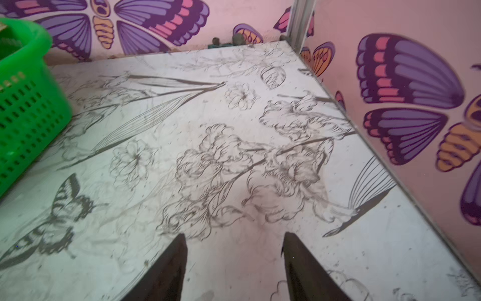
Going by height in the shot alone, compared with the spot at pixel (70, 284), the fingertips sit higher.
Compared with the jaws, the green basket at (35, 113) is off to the left.
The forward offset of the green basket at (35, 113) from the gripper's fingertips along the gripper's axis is 12.2 centimeters.
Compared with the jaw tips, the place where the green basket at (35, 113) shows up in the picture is higher.
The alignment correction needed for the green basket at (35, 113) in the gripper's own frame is 22.9 centimeters to the left and 3.5 centimeters up.
